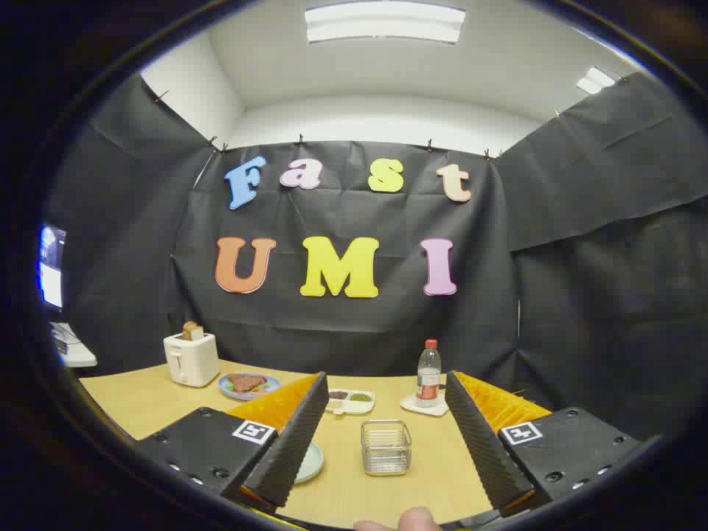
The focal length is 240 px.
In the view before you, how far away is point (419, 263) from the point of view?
1056 millimetres

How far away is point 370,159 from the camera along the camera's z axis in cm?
124.5

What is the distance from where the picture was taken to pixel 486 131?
61.92 inches

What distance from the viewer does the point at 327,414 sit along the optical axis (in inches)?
18.88

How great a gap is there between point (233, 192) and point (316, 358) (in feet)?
3.581

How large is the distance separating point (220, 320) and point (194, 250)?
1.453 ft

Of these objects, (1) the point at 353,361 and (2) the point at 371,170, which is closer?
(1) the point at 353,361

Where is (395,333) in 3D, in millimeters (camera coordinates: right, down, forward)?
(171, 336, 970)

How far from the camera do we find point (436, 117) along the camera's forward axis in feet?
5.346

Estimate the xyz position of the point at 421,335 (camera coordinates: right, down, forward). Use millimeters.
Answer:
(286, 354, 967)

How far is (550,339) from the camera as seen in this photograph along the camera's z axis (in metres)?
0.679

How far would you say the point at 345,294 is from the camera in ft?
3.370

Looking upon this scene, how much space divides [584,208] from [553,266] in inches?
13.09

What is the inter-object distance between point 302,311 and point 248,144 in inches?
57.37

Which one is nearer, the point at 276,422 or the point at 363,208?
the point at 276,422

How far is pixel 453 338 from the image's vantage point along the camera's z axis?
954 millimetres

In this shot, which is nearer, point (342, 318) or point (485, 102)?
point (342, 318)
